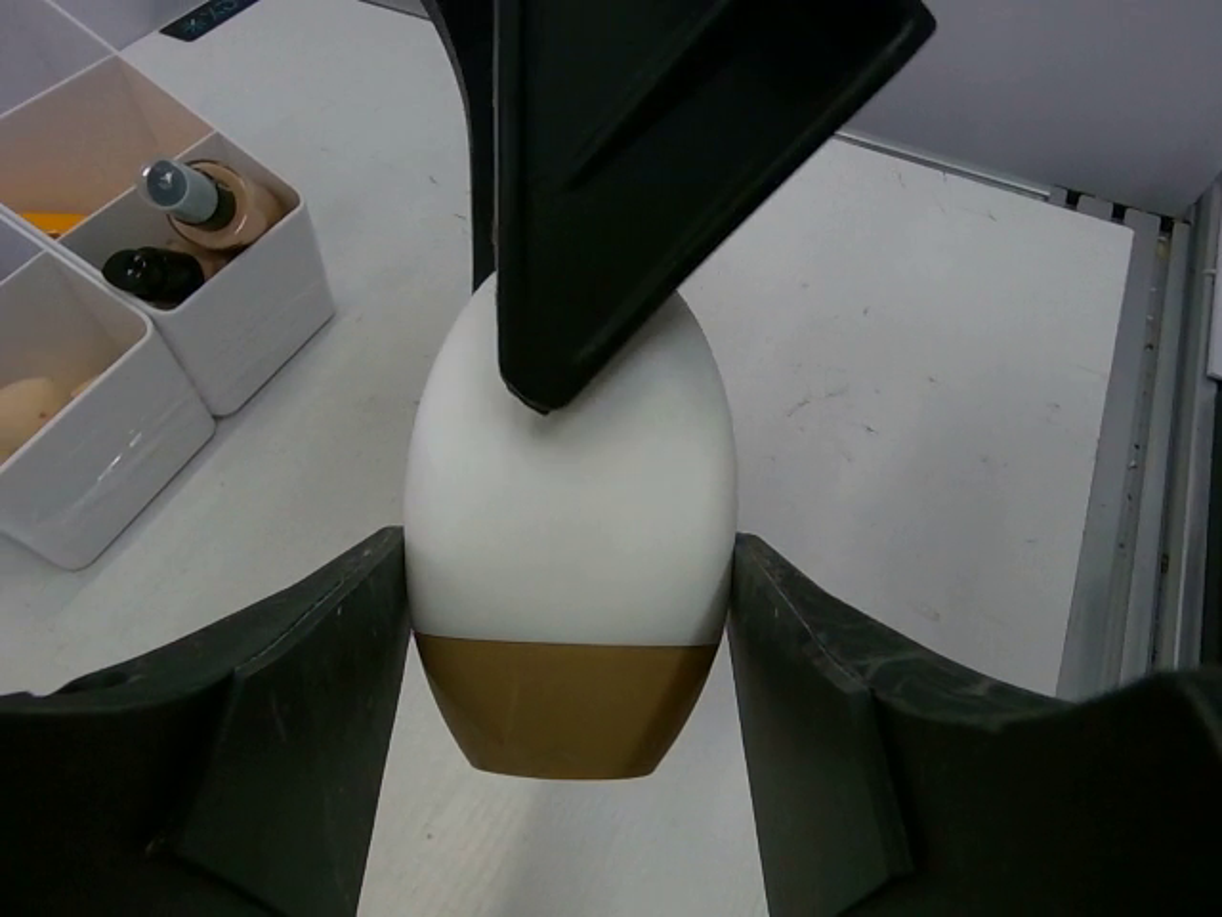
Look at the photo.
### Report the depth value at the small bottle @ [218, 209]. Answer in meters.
around 0.305 meters

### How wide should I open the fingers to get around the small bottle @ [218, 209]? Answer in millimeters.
around 35 millimeters

